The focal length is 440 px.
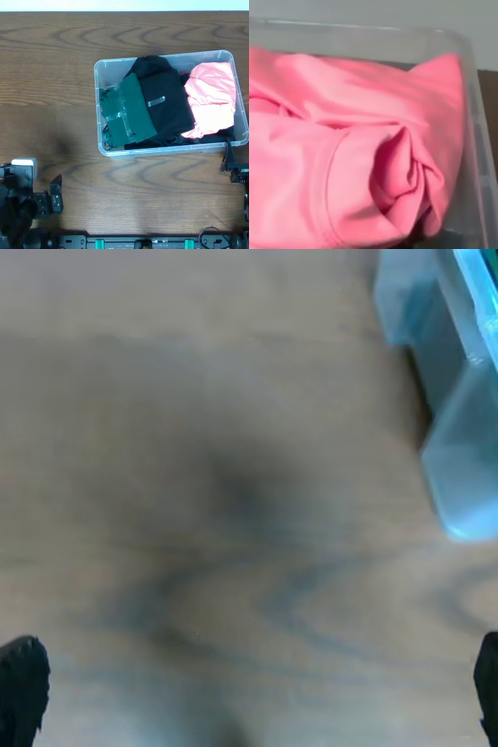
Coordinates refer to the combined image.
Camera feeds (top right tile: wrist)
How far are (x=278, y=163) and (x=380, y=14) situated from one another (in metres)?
0.437

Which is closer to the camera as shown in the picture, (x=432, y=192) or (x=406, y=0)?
(x=432, y=192)

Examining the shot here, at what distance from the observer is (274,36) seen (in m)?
0.378

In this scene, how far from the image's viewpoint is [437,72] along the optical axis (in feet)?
0.906

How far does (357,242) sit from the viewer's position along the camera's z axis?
0.535 feet

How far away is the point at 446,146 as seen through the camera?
205mm

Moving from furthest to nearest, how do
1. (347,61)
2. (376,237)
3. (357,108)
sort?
(347,61)
(357,108)
(376,237)

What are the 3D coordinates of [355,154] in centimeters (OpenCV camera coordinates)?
(-0.6, 1.1, 17.3)

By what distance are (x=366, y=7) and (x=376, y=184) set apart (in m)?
0.442

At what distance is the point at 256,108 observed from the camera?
0.219 meters

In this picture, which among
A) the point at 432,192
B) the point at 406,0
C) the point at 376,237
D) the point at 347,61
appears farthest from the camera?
the point at 406,0

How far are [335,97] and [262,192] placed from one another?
0.069m

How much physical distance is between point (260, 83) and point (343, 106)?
0.043 metres

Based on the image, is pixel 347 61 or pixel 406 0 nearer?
pixel 347 61

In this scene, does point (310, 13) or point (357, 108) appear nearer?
point (357, 108)

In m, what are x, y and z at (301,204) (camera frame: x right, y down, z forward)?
(-0.025, 0.029, 0.166)

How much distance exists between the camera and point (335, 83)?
0.233 meters

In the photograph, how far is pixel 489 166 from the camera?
19.1 centimetres

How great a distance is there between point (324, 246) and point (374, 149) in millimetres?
40

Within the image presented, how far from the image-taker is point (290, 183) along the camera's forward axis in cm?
17.1

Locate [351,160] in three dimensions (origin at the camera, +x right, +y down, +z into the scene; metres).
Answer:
(-0.007, 0.013, 0.172)

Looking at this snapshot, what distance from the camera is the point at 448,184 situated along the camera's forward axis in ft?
0.635

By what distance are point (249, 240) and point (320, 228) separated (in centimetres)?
2.4
